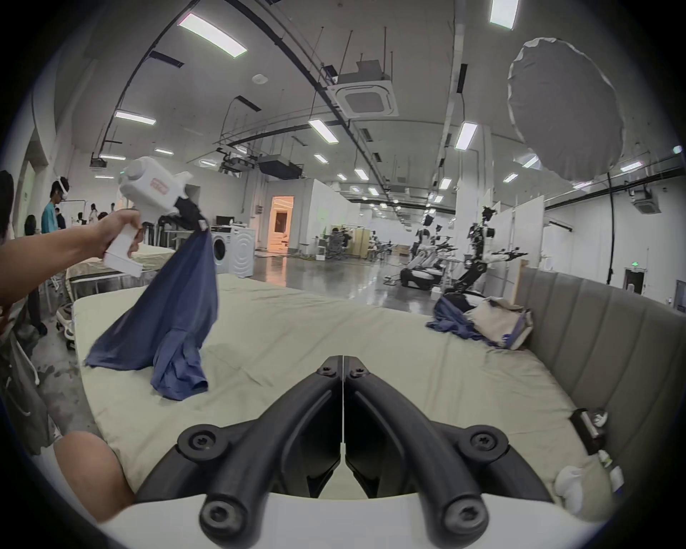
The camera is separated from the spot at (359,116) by 3.2 m.
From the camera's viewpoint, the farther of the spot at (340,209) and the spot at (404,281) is the spot at (340,209).
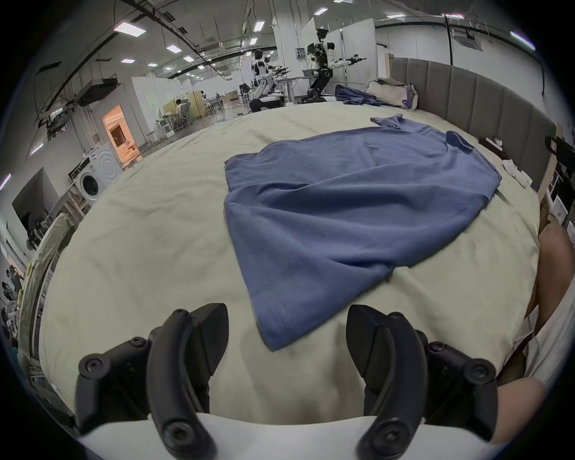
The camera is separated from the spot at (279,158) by 0.3 m.
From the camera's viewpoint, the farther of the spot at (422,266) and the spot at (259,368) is the spot at (422,266).
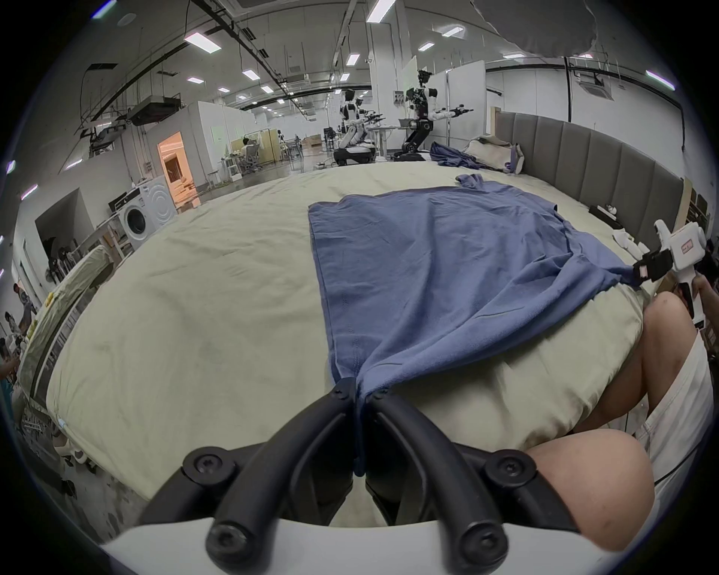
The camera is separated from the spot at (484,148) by 0.8 m.
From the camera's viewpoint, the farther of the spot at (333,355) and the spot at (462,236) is the spot at (462,236).
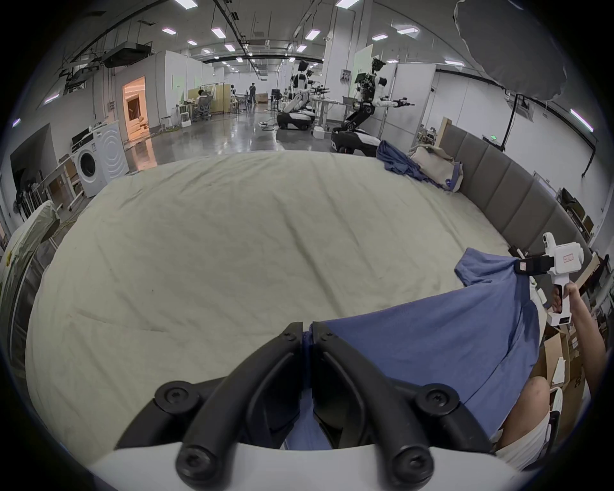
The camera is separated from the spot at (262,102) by 5.2 m.
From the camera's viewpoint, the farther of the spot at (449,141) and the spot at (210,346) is the spot at (449,141).
